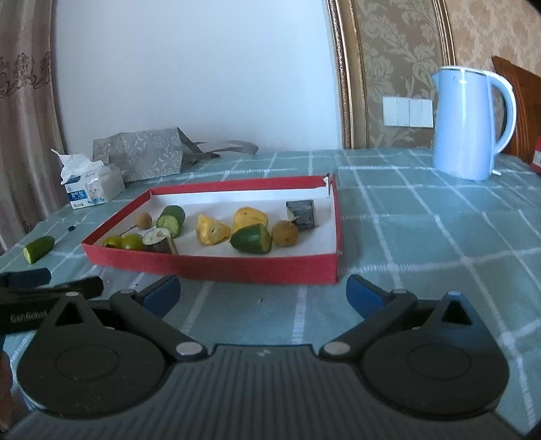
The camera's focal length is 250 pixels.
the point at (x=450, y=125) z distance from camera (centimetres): 39
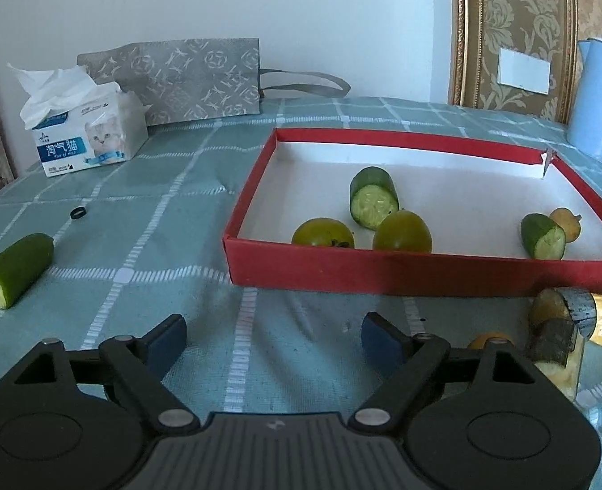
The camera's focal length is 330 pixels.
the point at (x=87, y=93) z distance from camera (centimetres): 31
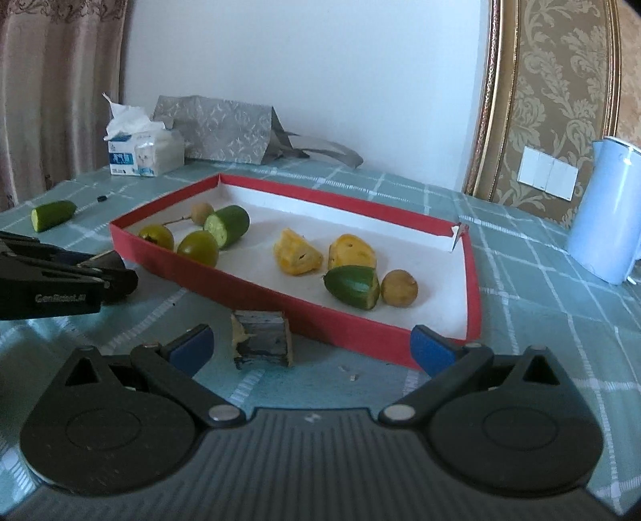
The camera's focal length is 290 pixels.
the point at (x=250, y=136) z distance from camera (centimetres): 53
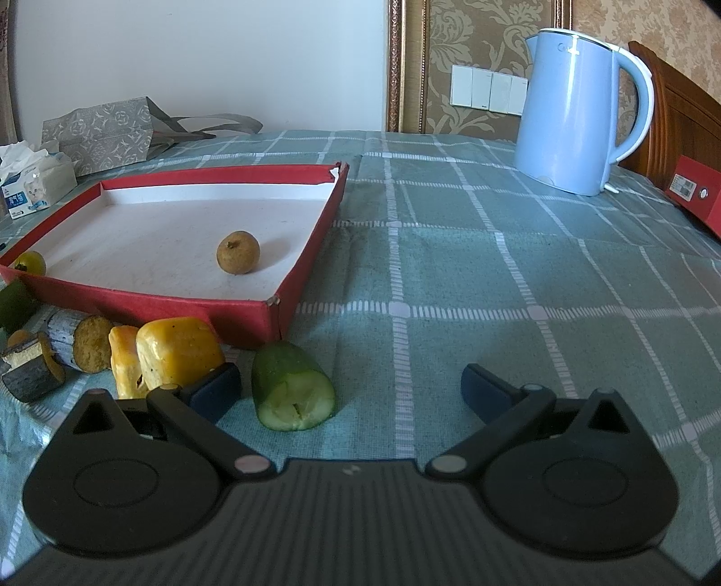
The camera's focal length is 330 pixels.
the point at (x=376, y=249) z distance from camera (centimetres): 25
